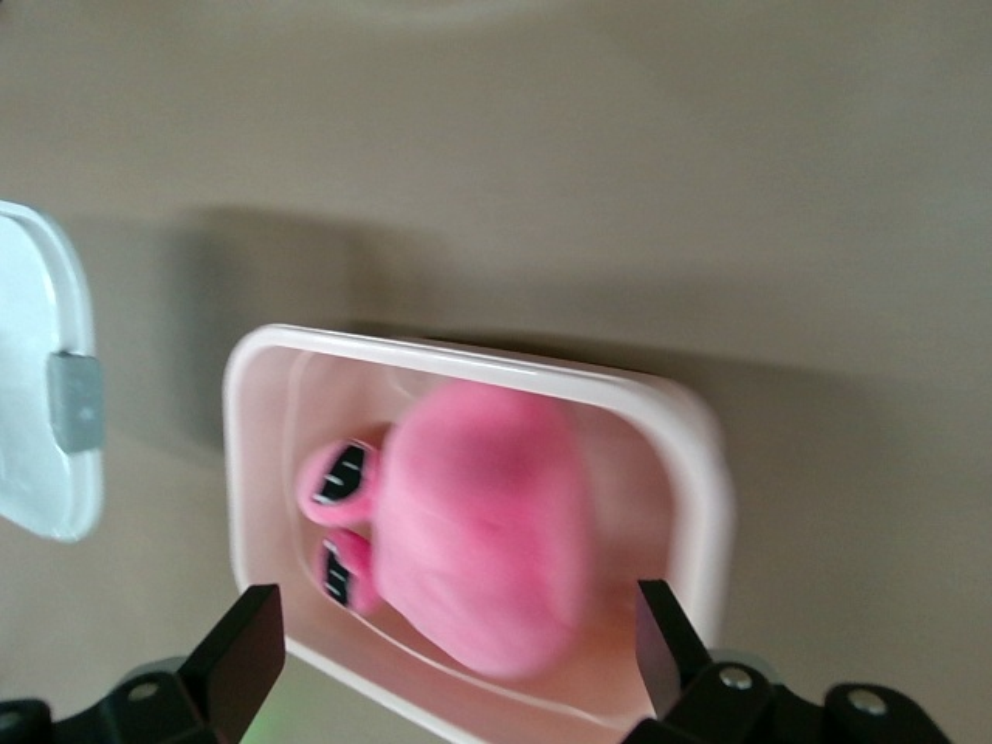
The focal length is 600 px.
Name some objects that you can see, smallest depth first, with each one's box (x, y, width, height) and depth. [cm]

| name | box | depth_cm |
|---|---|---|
| pink plush toy | [298, 381, 296, 296] | 34.2 |
| pink plastic container | [225, 326, 508, 418] | 40.3 |

